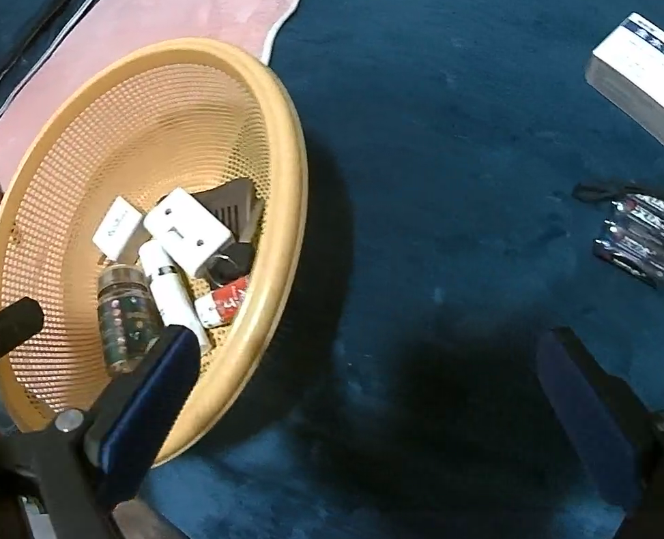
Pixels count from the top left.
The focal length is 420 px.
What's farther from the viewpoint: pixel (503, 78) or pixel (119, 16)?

pixel (119, 16)

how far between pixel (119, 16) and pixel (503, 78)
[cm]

57.3

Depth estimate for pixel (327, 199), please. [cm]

27.8

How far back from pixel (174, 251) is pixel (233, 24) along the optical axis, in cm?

9.3

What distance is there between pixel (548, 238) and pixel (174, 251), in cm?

24.4

